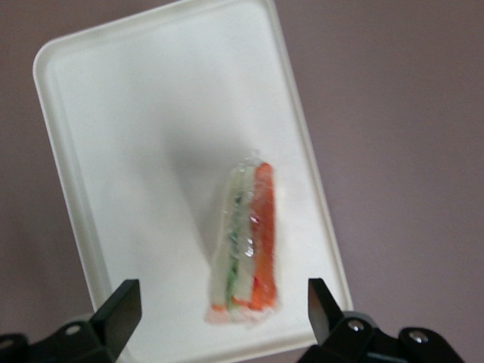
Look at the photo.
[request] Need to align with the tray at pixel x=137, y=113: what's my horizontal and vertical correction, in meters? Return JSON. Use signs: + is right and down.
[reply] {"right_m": -0.109, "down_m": -0.106}
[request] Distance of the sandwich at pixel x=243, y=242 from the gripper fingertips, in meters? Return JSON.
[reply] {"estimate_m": 0.086}
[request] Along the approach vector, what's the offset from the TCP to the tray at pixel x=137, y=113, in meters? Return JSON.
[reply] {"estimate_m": 0.175}
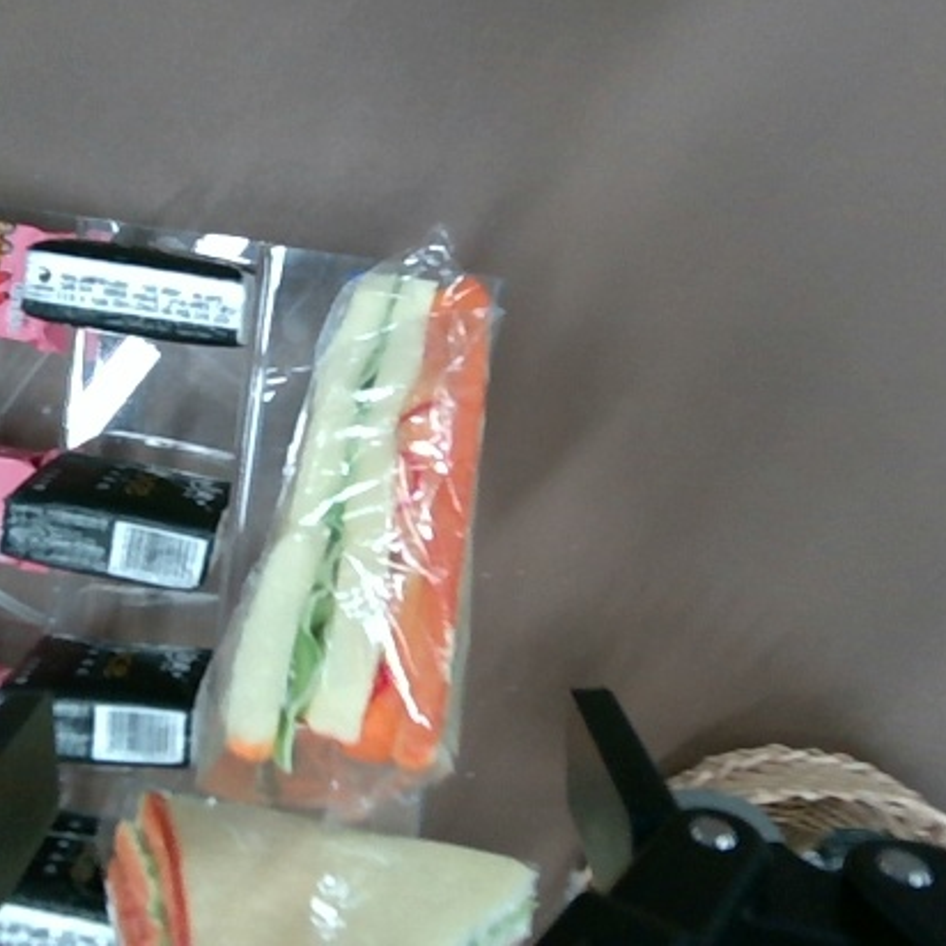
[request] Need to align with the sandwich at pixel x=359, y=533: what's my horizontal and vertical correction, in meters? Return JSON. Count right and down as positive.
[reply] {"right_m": 0.005, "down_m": -0.011}
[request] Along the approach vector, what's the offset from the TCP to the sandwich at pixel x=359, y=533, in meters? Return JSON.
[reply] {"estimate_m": 0.067}
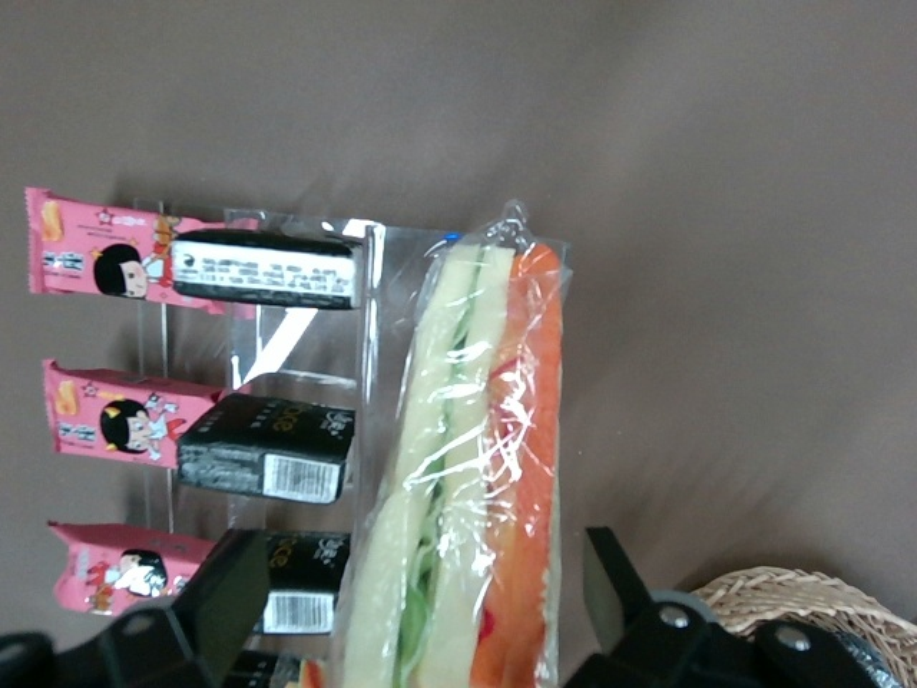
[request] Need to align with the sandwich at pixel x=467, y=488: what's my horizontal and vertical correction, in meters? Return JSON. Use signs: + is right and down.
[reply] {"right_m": 0.011, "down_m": -0.014}
